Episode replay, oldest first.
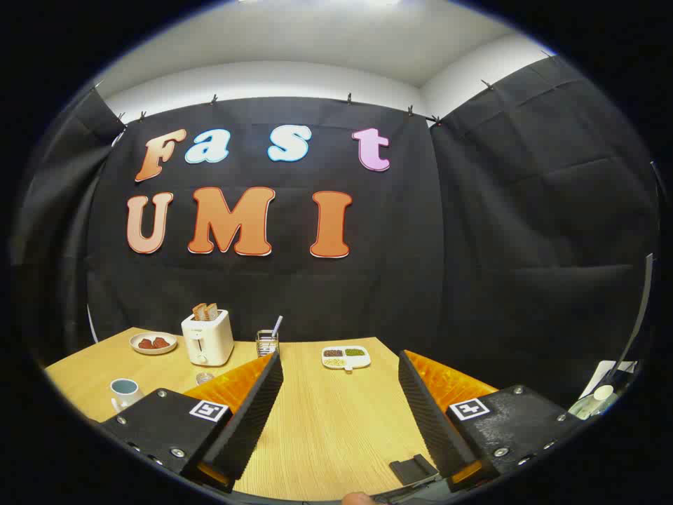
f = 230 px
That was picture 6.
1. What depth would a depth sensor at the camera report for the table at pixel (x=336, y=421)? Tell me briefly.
Maybe 0.348 metres.
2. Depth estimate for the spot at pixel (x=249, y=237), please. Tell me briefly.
Maybe 0.855 metres.
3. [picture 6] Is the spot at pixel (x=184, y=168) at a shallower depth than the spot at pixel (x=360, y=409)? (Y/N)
N
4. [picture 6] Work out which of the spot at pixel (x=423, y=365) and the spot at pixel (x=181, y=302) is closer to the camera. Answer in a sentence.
The spot at pixel (x=423, y=365) sits closer.
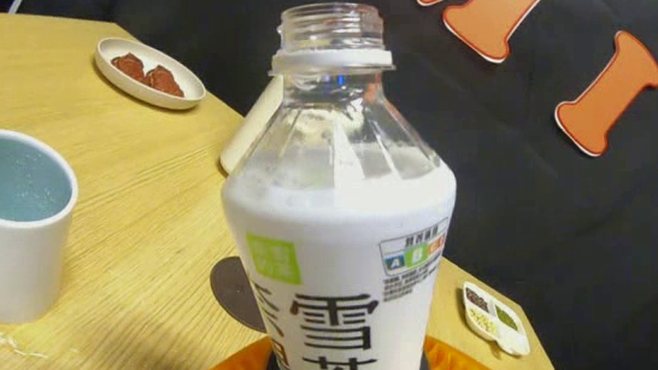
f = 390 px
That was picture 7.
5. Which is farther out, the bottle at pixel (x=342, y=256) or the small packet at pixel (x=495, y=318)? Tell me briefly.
Farther: the small packet
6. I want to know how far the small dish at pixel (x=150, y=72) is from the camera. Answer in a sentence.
It's about 0.655 metres away.
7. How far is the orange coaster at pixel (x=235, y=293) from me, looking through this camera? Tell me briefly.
About 0.334 metres.
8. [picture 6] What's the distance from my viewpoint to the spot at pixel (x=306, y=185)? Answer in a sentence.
It's 0.921 metres away.
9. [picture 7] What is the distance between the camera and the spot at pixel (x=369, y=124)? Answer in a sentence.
The camera is 0.087 metres from the spot at pixel (x=369, y=124).
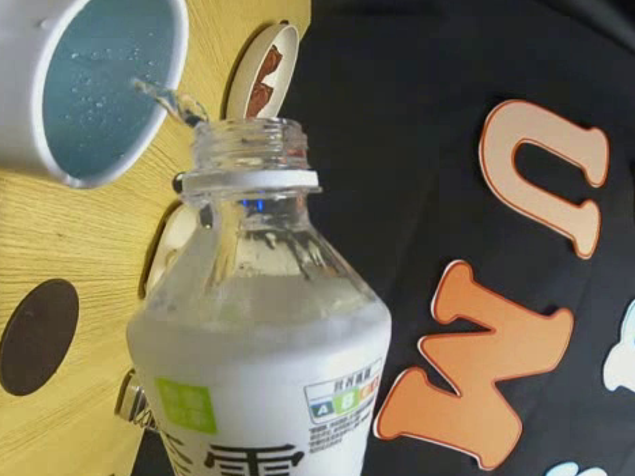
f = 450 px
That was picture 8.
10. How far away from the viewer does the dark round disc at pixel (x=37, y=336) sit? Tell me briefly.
About 0.305 metres.
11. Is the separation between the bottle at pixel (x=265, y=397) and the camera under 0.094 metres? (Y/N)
Y
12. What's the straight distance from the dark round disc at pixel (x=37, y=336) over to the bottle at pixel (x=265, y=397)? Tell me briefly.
About 0.323 metres, straight-line.
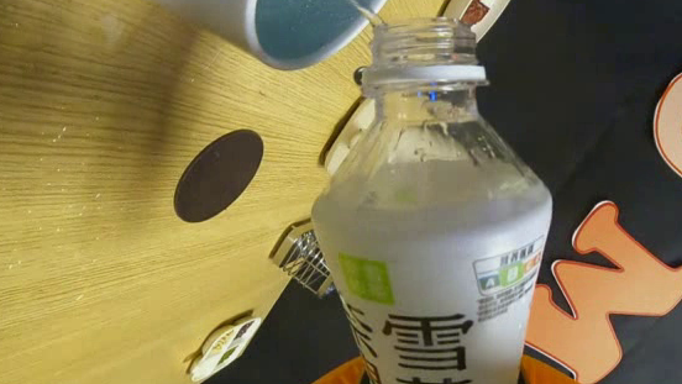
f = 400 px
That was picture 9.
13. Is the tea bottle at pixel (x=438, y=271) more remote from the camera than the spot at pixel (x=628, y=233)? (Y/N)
N
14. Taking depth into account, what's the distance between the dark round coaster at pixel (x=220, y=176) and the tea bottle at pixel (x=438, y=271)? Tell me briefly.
Approximately 0.347 metres.
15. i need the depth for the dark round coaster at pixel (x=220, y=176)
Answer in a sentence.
I'd estimate 0.393 metres.
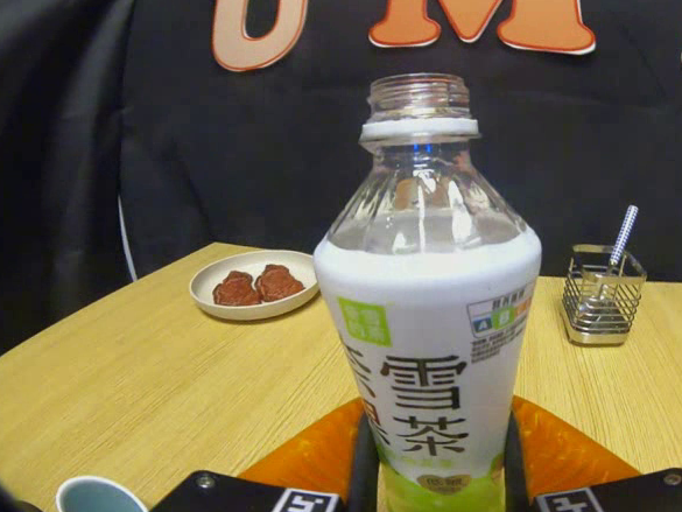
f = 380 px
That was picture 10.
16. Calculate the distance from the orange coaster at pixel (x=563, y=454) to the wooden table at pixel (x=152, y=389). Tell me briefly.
Estimated: 0.403 metres.
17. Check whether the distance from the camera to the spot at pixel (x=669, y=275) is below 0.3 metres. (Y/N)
N
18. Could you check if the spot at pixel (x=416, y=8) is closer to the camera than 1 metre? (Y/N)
Y
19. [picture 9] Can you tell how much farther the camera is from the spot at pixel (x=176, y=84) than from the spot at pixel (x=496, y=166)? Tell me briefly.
by 0.172 metres
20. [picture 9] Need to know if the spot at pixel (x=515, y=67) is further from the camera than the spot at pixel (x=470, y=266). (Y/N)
Y
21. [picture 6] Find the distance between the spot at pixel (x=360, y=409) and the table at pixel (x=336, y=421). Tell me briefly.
Around 0.068 metres.
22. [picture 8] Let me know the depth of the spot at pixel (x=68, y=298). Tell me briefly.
0.346 metres or so.
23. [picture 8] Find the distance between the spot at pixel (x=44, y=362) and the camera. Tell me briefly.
0.322 metres.
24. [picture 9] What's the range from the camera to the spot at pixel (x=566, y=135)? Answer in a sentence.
The depth is 0.666 metres.
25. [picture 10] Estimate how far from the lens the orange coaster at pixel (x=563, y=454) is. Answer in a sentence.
The orange coaster at pixel (x=563, y=454) sits about 0.086 metres away.
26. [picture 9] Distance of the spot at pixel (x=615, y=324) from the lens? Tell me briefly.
About 0.634 metres.
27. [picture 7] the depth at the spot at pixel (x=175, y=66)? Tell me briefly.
About 0.731 metres from the camera.
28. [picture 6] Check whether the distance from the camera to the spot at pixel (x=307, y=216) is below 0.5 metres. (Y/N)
N
